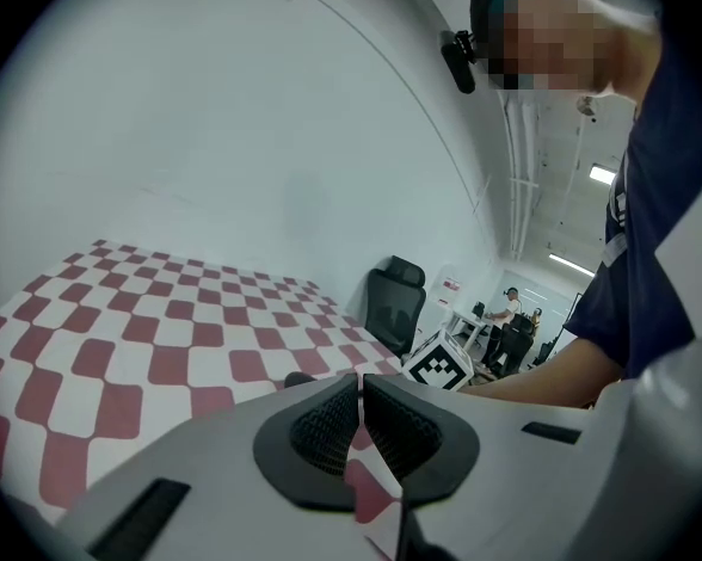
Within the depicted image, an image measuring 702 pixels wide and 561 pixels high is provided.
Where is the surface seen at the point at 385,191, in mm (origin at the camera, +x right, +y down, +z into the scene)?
(204, -546, 1026)

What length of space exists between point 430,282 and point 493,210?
1.946 metres

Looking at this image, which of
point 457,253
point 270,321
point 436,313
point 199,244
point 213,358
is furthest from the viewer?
point 457,253

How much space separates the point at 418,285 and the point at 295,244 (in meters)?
0.953

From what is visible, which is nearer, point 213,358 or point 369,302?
point 213,358

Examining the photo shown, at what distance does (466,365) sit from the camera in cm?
17.2

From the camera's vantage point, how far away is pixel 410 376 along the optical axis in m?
0.189

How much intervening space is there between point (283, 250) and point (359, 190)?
20.34 inches

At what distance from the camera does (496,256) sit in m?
3.485

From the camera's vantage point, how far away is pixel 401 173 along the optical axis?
1.039m

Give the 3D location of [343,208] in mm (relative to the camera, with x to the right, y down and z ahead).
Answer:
(-43, -382, 914)

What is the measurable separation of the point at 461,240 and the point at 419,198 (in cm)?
111.7

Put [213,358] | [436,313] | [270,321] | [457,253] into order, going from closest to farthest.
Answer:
[213,358], [270,321], [436,313], [457,253]

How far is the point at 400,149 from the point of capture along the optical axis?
95.8 cm

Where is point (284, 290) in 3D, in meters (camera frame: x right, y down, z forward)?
(-0.271, 0.041, 0.716)

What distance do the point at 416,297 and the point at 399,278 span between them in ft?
0.691

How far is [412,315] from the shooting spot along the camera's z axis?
4.290 ft

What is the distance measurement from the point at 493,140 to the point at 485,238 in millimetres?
1523

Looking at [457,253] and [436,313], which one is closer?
[436,313]

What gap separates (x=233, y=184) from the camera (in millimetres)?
578

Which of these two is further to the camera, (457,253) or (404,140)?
(457,253)

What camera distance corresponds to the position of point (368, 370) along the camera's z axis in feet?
1.416

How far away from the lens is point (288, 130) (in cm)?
60.2
